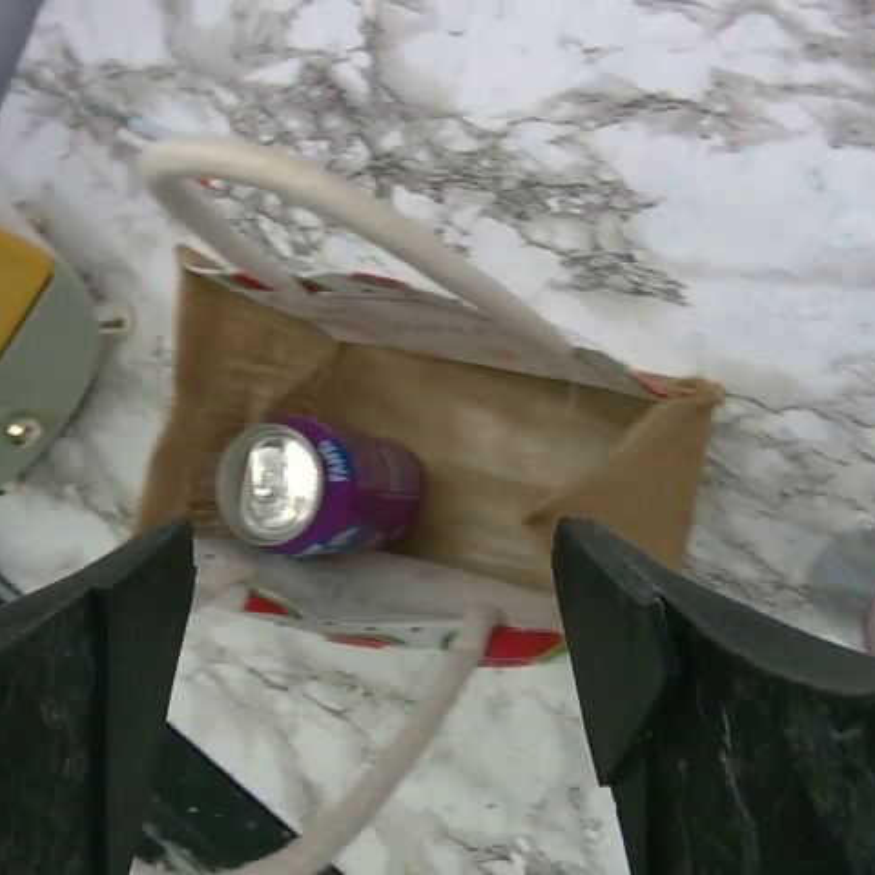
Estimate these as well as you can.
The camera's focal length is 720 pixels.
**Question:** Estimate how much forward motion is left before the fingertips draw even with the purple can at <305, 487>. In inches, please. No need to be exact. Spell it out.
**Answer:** Four inches.

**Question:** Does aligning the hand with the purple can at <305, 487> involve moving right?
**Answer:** No.

